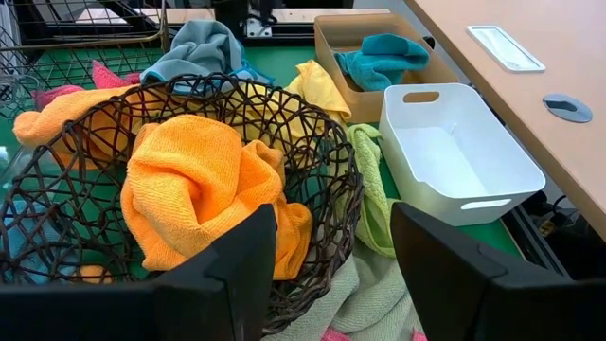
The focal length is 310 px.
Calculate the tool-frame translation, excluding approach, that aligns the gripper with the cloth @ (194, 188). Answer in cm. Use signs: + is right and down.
-9.7, 4.5
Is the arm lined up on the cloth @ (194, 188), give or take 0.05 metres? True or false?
false
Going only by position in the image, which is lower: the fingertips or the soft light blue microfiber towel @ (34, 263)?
the soft light blue microfiber towel @ (34, 263)
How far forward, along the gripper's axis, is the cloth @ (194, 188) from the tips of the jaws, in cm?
12.9
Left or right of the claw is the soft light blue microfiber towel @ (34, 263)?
left
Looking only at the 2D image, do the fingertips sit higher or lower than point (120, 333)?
higher
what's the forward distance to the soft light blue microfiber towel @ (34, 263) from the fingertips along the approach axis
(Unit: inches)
4.5
